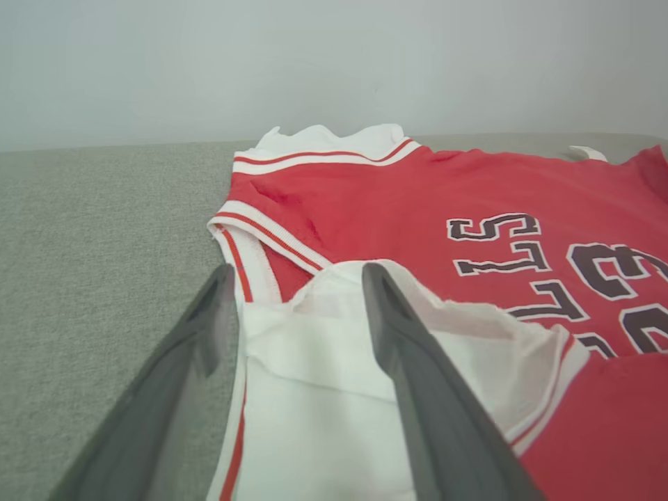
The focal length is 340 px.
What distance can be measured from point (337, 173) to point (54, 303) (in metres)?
0.202

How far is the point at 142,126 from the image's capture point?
39.9 cm

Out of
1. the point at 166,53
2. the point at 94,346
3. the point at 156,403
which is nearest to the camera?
the point at 156,403

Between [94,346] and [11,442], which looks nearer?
[11,442]

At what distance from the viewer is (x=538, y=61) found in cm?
53.3

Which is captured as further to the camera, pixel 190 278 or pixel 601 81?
pixel 601 81

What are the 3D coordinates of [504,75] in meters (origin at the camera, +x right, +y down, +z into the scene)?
(0.256, -0.265, 0.531)

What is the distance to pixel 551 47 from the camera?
52.3 cm

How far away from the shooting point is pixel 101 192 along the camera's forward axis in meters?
0.216

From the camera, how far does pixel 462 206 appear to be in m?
0.262

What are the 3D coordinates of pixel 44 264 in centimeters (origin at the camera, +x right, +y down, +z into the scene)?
(-15.7, 0.8, 16.5)

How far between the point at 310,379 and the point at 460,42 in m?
0.505

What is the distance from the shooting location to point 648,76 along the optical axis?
0.632m

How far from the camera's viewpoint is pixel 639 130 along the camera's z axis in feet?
2.369

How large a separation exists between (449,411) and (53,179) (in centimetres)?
28.5

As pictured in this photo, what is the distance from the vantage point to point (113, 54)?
0.336 meters

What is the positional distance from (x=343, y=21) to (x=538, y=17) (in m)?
0.287

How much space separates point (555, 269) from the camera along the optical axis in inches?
9.06

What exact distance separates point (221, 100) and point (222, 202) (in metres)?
0.254

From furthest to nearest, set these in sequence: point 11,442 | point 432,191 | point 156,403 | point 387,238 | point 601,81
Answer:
point 601,81 → point 432,191 → point 387,238 → point 11,442 → point 156,403

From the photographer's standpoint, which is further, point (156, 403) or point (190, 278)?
point (190, 278)

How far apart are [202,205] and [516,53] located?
0.526 m

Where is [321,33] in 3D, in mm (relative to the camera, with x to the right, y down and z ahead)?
(-15, -262, 399)
